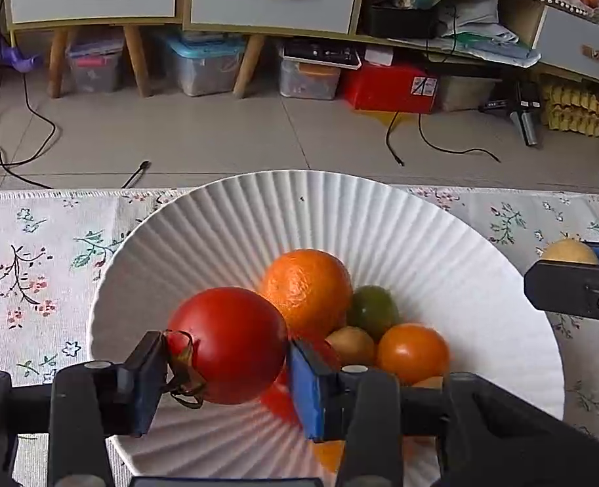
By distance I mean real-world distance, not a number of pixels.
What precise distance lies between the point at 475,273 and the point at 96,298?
18.2 centimetres

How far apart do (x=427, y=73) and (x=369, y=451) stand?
1.182 metres

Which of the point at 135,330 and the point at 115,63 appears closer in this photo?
the point at 135,330

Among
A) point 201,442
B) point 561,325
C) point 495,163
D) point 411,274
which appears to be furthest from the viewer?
point 495,163

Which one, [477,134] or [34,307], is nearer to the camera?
[34,307]

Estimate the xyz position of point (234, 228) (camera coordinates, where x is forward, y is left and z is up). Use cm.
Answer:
(24.0, 3.2, 0.8)

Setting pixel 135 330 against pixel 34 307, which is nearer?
pixel 135 330

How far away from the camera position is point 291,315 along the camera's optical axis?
20.1cm

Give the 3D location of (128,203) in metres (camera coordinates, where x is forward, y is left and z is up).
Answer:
(0.281, 0.103, 0.024)

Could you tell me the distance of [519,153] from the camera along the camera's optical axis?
45.49 inches

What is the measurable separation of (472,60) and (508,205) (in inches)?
36.12

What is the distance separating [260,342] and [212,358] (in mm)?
15

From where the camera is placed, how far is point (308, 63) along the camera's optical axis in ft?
3.516

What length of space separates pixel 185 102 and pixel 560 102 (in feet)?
3.532

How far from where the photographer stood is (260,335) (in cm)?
14.3

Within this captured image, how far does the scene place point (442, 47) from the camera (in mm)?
1055

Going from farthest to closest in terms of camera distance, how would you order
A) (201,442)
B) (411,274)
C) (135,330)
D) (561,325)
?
(561,325) → (411,274) → (135,330) → (201,442)

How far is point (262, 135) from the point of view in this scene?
39.25 inches

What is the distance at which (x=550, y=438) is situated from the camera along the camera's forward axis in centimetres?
6.8

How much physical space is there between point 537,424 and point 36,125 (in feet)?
3.423

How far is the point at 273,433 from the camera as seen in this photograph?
7.14 inches

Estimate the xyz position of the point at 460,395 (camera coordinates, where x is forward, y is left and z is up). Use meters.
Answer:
(0.093, -0.034, -0.031)

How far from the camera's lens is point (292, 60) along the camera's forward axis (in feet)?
3.417
